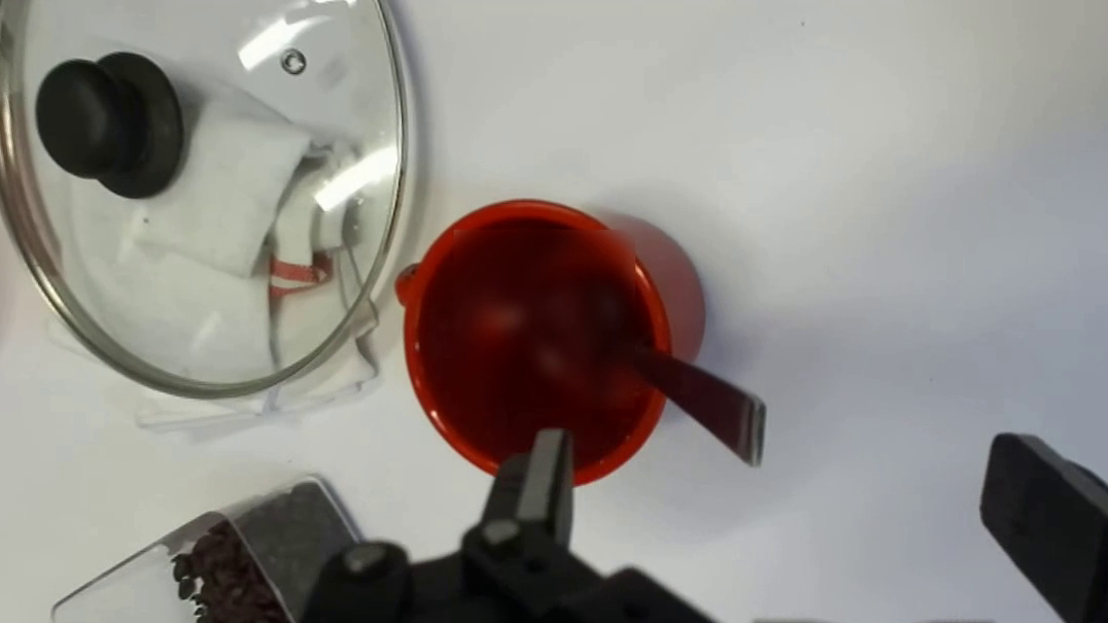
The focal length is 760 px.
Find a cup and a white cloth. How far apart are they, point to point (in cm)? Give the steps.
Cup: pixel (544, 284), depth ~ 28.8 cm
White cloth: pixel (205, 219), depth ~ 33.1 cm
Offset in the image plane ~ 15.7 cm
Depth offset = 33.1 - 28.8 = 4.3 cm
Straight-line distance = sqrt(offset in the image plane**2 + depth offset**2) = sqrt(15.7**2 + 4.3**2) = 16.3 cm
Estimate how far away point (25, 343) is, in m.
0.429
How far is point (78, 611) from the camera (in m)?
0.469
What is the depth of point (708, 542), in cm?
31.8
